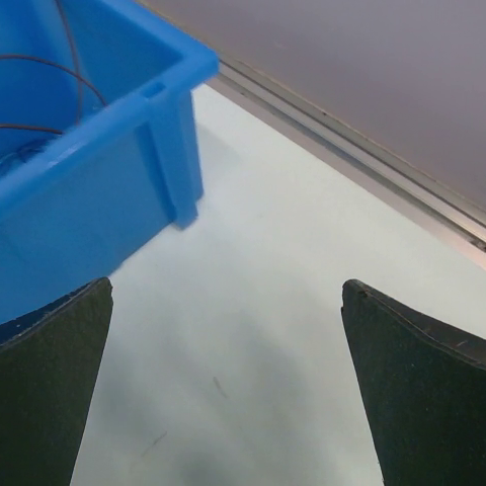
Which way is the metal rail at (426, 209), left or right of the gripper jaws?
Right
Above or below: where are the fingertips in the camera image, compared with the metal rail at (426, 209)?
Below
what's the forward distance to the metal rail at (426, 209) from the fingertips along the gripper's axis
11.5cm
